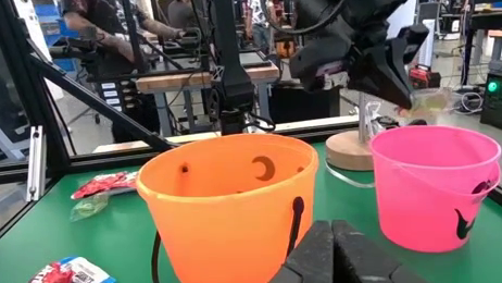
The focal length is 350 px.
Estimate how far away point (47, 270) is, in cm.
38.4
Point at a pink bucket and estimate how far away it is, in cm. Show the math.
Location: (433, 187)
Edge pixels: (376, 188), (493, 188)
Size in pixels = 493 − 376 = 117 px
Real size ≈ 12.4 cm
Distance = focal length × real size / size in pixels = 350 × 12.4 / 117 = 37.1 cm
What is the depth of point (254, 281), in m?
0.33
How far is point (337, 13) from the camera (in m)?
0.40
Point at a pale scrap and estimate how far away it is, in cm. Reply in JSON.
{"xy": [424, 99], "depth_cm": 40.1}
